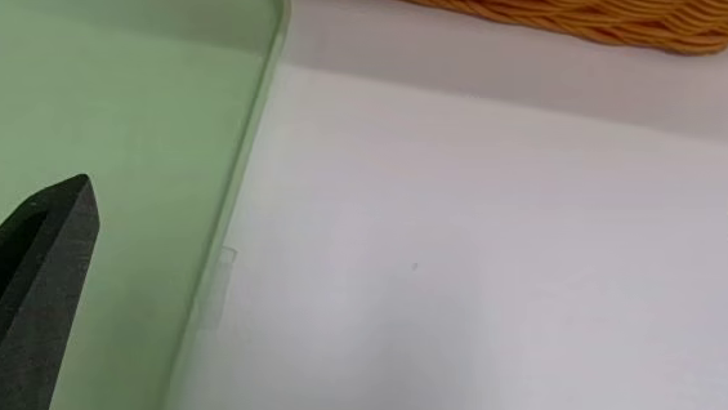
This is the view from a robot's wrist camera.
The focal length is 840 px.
Who's closer to the camera, point (554, 115) or point (126, 261)? point (126, 261)
From the viewpoint of this shot, is point (289, 108) under 20 cm away? (yes/no) no
What distance is point (601, 339) from the camera at in cm? No need to be exact. 28 cm
Check which of point (490, 52) and point (269, 388) is farther from the camera. point (490, 52)
Check whether the distance from the camera to point (358, 221) exceeds 20 cm. (yes/no) yes
How far is point (126, 261) located from point (358, 221) in cm? No need to be exact. 8 cm
